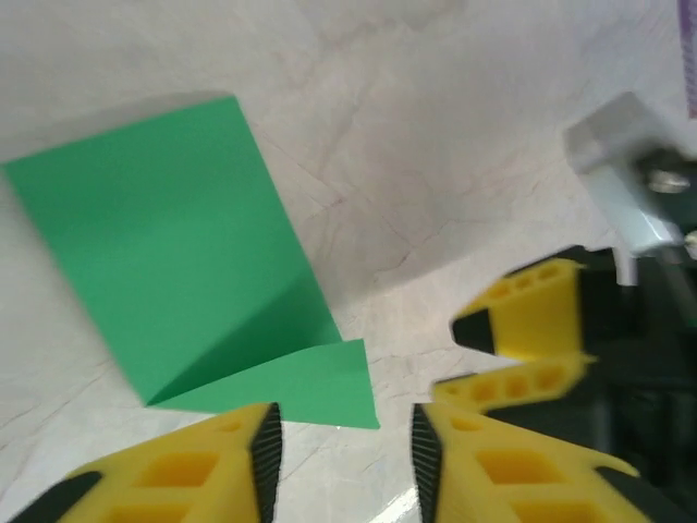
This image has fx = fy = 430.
If the gripper were to line up with the green paper at (x=318, y=384), would it shift left or right? Answer in JSON.
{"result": "left"}
left/right + up/down from the gripper's centerline to the green sheet at (x=158, y=213)
Use cm. Answer in JSON. Count right and up as positive.
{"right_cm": -7.7, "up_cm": 1.3}
how much further forward from the jaw tips to the green sheet at (x=158, y=213)
Use cm. Answer in JSON.
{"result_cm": 10.1}
